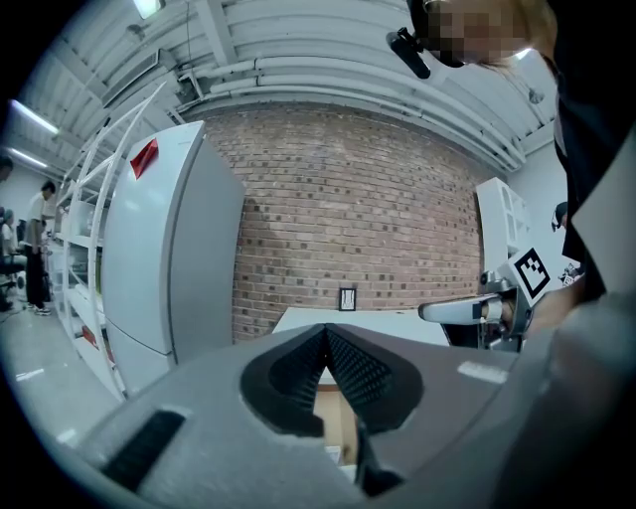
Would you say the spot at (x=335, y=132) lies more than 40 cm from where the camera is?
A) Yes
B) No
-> A
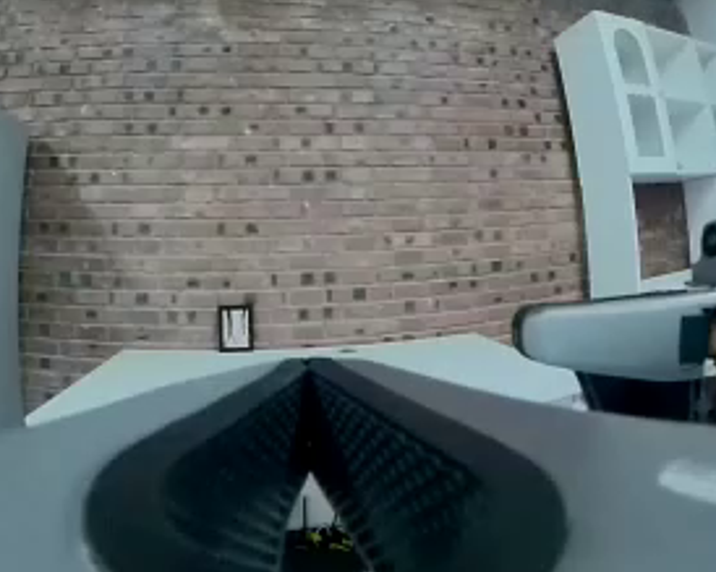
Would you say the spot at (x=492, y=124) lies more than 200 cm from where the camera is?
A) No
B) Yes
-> A
